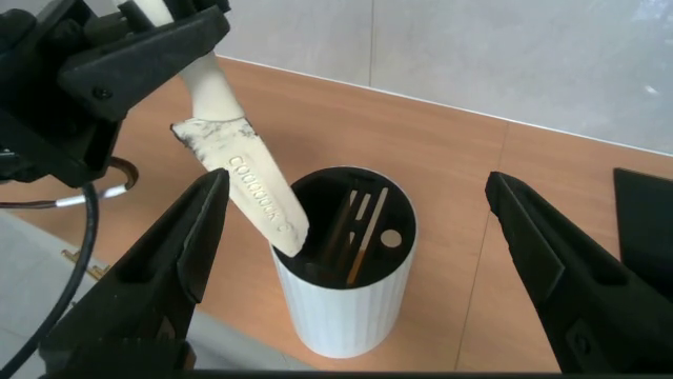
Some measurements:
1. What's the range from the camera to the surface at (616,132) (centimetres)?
About 68.8 centimetres
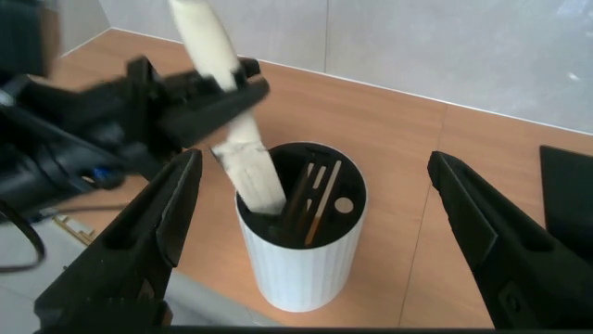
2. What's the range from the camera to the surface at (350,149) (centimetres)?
About 66.4 centimetres
